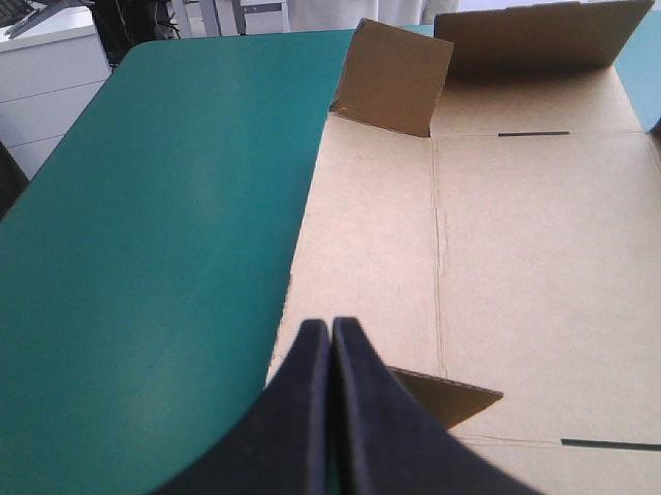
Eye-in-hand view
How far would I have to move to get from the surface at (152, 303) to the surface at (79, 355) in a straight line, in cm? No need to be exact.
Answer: Approximately 5 cm
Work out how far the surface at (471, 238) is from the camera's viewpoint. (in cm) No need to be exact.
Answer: Approximately 35 cm
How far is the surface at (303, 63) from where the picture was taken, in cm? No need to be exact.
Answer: Approximately 64 cm
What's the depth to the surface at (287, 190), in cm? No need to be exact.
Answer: Approximately 44 cm
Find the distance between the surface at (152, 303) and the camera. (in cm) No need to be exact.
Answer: Approximately 35 cm
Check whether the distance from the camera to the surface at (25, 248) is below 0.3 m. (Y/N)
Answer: N
